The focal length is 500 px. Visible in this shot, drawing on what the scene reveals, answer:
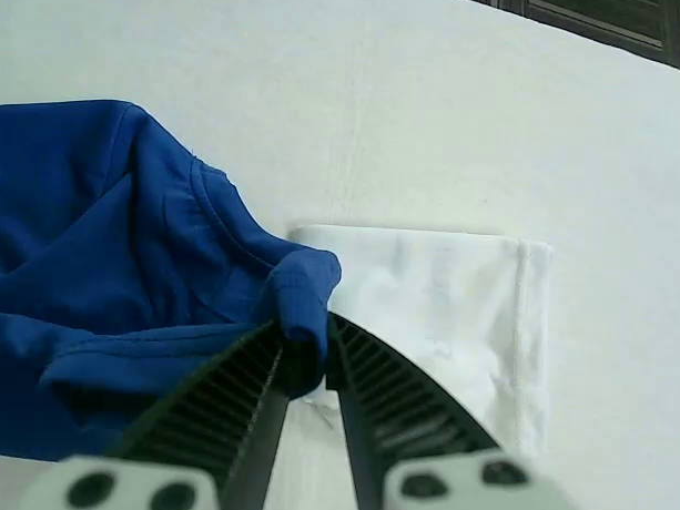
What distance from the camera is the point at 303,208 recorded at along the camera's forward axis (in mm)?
322

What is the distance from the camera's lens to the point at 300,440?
28.9 centimetres

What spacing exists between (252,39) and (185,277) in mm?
179

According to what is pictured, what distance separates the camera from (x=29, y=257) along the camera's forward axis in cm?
25.8

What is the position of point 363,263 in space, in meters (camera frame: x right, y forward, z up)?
(0.014, 0.305, -0.005)

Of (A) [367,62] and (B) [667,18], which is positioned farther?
(B) [667,18]

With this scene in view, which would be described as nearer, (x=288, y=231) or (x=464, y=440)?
(x=464, y=440)

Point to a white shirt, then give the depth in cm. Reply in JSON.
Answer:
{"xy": [447, 308], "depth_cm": 31.1}

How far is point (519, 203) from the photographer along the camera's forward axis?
0.364 m

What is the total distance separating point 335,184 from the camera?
33.2cm

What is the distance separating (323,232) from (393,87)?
13.1 cm

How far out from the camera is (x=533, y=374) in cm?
30.9

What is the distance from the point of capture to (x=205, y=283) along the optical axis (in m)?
0.265

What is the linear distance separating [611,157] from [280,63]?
26.8cm

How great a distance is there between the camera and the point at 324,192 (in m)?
0.329

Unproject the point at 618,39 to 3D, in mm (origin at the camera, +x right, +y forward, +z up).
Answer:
(792, 1411, 614)

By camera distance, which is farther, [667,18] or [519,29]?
[667,18]

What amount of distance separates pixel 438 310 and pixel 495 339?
0.041m
